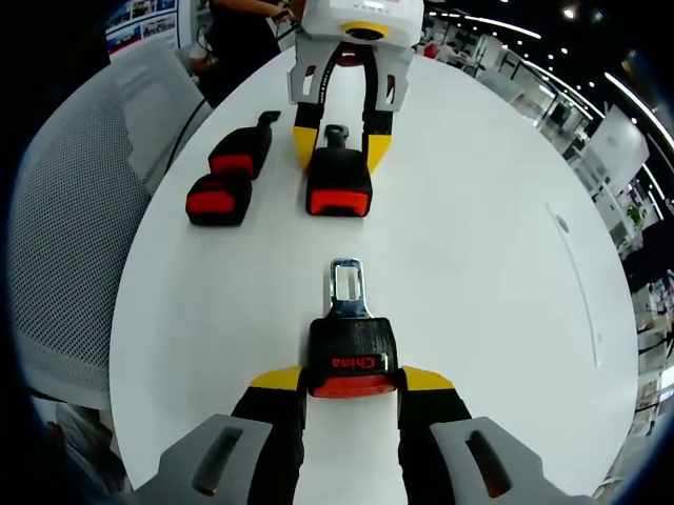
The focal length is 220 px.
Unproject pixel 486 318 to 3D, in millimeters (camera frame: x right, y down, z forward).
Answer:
(124, 50, 161)

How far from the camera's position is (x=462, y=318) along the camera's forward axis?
15.9 centimetres

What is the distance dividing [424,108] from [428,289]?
0.386m

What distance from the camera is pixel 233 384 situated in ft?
0.384

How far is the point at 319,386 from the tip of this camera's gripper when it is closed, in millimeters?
27

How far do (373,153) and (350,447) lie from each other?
0.236 m

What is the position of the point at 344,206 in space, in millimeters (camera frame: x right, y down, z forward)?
(1, -43, 174)

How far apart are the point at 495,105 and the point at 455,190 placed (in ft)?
2.606

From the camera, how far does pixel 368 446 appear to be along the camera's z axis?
109 mm

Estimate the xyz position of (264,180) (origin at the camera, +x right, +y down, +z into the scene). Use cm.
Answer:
(-7.7, -7.8, 19.8)

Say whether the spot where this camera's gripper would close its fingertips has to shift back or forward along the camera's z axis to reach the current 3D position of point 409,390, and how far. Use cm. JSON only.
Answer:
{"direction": "back", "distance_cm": 4.6}

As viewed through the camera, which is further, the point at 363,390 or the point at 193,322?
the point at 193,322

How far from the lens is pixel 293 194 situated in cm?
19.4

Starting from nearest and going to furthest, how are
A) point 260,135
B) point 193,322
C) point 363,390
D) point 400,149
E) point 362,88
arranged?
point 363,390 → point 193,322 → point 260,135 → point 400,149 → point 362,88

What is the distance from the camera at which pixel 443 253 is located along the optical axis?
18.6cm

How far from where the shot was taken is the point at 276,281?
0.155 meters

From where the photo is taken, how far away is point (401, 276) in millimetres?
170

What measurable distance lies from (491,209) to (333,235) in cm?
20.1

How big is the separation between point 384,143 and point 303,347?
184mm

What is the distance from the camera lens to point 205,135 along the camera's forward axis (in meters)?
0.234

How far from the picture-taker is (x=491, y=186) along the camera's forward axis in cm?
25.4

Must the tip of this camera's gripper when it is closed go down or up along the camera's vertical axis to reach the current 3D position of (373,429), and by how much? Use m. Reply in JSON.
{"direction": "down", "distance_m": 0.049}

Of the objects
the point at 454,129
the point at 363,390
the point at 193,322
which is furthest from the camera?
the point at 454,129

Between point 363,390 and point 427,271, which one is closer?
point 363,390

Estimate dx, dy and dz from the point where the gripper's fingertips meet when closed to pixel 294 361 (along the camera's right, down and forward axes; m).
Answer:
(-0.036, 0.003, 0.006)

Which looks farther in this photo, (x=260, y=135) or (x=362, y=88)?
(x=362, y=88)

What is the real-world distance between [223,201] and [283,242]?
0.059 m
